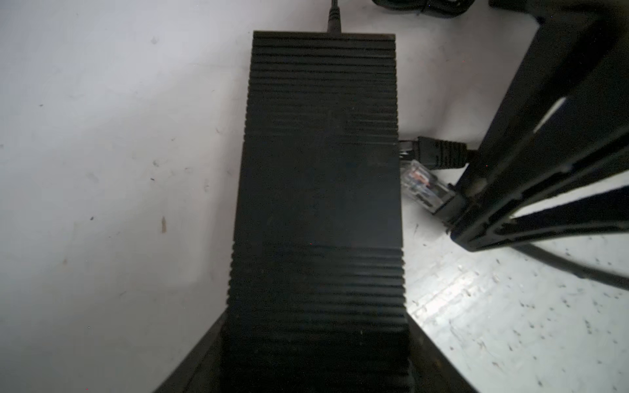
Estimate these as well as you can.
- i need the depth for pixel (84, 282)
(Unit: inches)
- Approx. 4.4 in
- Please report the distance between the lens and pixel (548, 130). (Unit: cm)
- Approx. 6.7 cm
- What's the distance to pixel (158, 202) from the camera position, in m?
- Approx. 0.119 m
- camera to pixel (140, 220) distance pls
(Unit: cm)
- Approx. 11.7 cm
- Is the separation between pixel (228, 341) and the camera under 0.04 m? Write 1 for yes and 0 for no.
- 0
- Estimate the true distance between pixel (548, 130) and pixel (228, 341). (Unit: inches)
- Approx. 4.7 in
